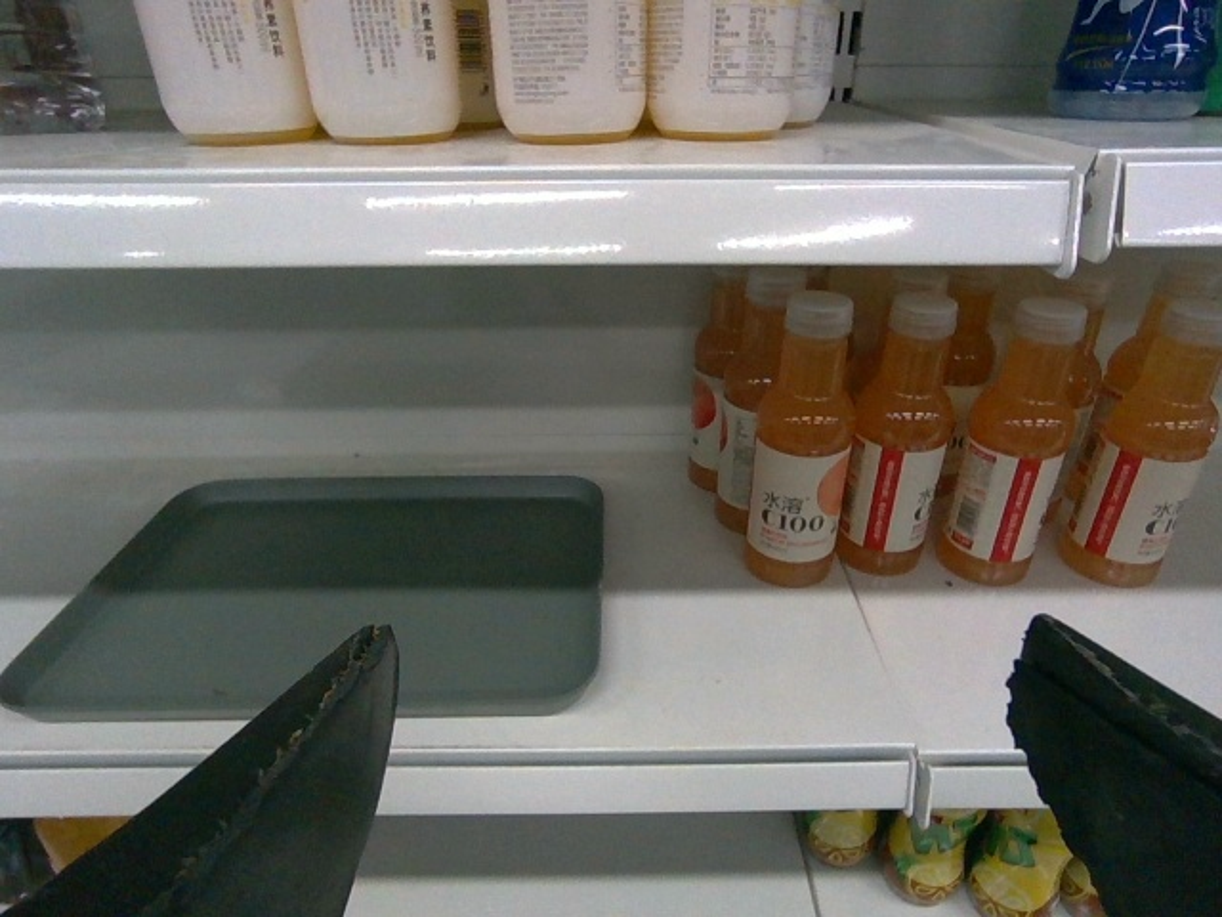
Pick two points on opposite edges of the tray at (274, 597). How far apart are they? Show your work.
Actual span ≈ 34.9 cm
Edge pixels: (74, 600), (599, 594)
Apparent span = √((599 - 74)² + (600 - 594)²) = 525 px
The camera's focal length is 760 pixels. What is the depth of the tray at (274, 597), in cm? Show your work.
Distance = focal length · actual span / apparent span = 760 · 34.9 / 525 = 50.5 cm
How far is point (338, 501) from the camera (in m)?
0.62
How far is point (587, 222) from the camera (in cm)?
26.1
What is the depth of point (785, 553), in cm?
51.1
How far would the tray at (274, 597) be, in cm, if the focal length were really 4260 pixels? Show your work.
Distance = focal length · actual span / apparent span = 4260 · 34.9 / 525 = 283.2 cm
